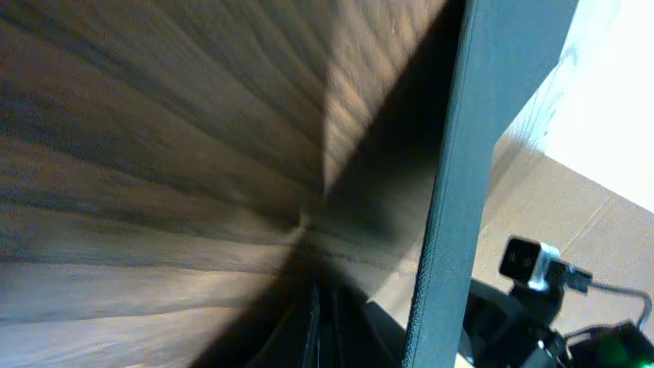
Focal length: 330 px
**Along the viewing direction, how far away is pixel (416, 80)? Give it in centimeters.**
~10.8 centimeters

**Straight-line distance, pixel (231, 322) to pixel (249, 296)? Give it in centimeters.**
~1.2 centimeters

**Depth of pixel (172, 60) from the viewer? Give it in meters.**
~0.049 meters

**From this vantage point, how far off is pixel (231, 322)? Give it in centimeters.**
~11.8 centimeters

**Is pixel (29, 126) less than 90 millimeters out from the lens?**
yes

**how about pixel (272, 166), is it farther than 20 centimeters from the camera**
no

